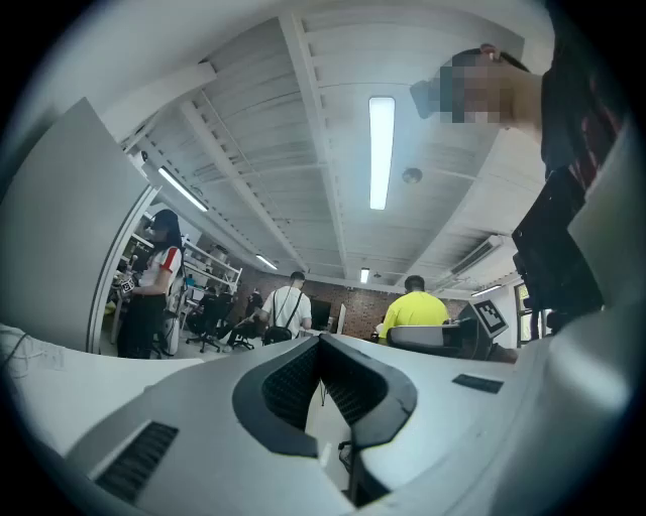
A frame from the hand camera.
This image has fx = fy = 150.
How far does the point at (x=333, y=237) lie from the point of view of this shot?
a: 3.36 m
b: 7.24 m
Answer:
a: 3.36 m
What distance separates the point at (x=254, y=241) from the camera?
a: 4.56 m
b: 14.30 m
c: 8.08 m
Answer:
a: 4.56 m
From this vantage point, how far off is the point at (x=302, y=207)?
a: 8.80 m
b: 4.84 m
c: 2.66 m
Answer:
c: 2.66 m
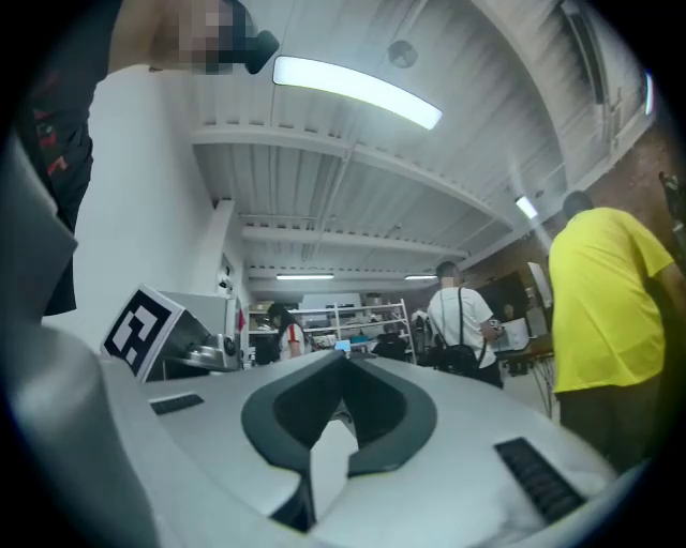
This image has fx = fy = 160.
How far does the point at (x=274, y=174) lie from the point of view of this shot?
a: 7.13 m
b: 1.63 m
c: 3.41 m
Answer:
b: 1.63 m
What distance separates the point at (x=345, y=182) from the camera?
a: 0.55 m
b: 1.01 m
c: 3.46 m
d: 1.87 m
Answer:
d: 1.87 m
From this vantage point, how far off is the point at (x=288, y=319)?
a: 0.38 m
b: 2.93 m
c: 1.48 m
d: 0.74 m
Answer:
c: 1.48 m
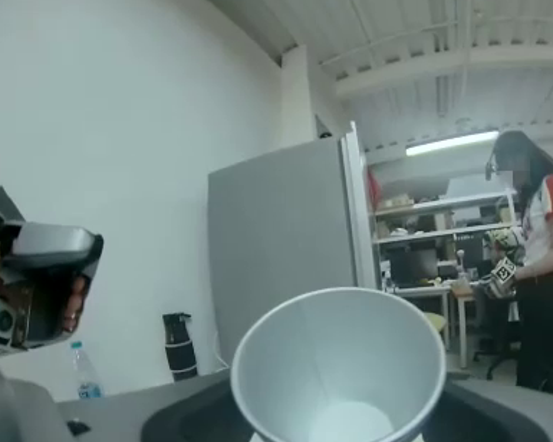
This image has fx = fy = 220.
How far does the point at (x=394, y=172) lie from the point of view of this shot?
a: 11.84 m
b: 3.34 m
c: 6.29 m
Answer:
b: 3.34 m
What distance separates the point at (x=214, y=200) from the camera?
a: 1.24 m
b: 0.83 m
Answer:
b: 0.83 m
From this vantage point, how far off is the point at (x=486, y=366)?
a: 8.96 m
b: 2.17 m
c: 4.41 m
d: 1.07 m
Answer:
d: 1.07 m
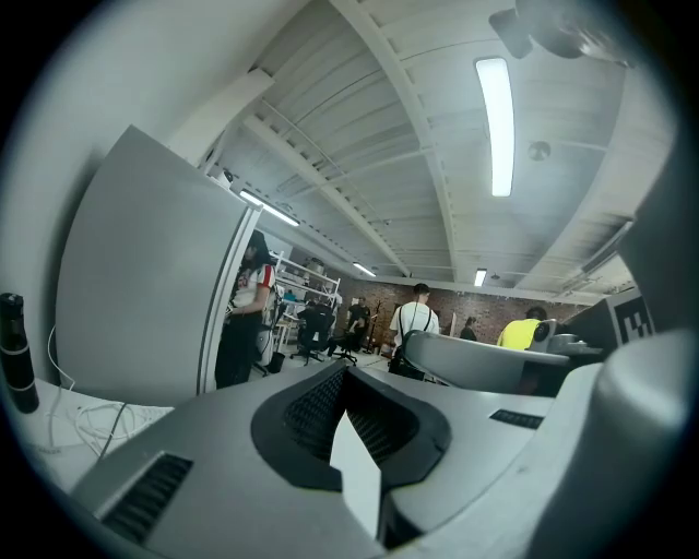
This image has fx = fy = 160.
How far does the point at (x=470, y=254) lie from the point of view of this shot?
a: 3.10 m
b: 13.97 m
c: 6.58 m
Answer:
a: 3.10 m
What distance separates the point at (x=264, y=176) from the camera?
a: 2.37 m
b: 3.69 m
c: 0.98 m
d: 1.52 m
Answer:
a: 2.37 m
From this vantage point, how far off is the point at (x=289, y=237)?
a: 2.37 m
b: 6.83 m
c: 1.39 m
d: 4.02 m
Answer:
d: 4.02 m
